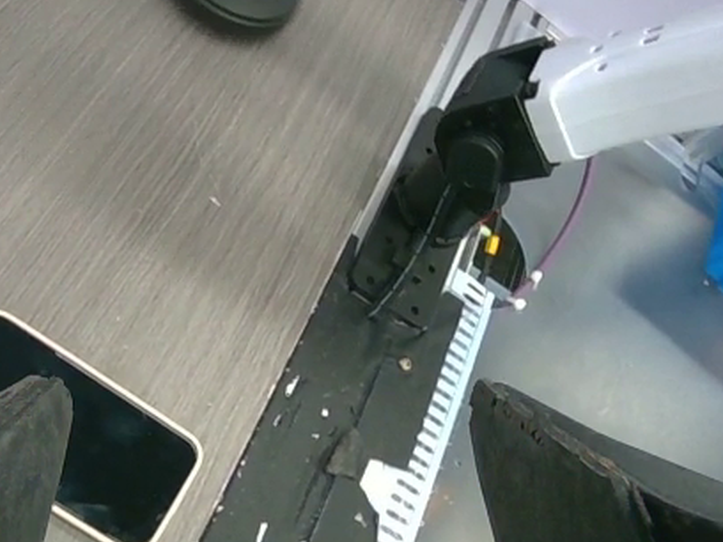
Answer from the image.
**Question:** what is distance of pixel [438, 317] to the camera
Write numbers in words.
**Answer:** fifty-three centimetres

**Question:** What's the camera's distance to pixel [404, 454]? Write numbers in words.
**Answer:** forty-seven centimetres

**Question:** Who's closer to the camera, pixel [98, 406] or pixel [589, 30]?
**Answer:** pixel [98, 406]

